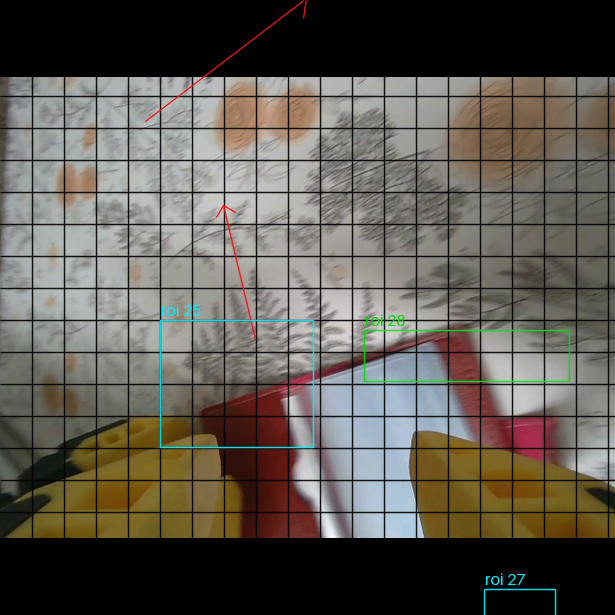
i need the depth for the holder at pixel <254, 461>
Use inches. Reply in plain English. The holder at pixel <254, 461> sits 8.3 in from the camera.
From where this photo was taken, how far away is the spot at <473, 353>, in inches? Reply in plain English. By my estimate, the spot at <473, 353> is 6.1 in from the camera.
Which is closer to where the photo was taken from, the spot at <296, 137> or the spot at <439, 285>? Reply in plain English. Between the spot at <439, 285> and the spot at <296, 137>, the nearer to the camera turns out to be the spot at <439, 285>.
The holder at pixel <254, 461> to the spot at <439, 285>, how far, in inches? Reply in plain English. The 3D distance between the holder at pixel <254, 461> and the spot at <439, 285> comes to 5.5 in.
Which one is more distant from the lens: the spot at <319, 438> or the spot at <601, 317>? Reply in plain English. Seen from the camera, of the spot at <319, 438> and the spot at <601, 317> the further one is the spot at <319, 438>.
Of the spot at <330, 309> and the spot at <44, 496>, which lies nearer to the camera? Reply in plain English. Of the spot at <44, 496> and the spot at <330, 309>, the one nearer the lens is the spot at <44, 496>.
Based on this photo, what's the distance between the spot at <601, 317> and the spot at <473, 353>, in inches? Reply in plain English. The direct distance between the spot at <601, 317> and the spot at <473, 353> works out to 1.8 in.
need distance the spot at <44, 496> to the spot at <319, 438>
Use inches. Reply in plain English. The vector from the spot at <44, 496> to the spot at <319, 438> has a length of 5.7 in.
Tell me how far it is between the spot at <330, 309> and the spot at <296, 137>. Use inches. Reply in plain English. The distance from the spot at <330, 309> to the spot at <296, 137> is 3.7 in.
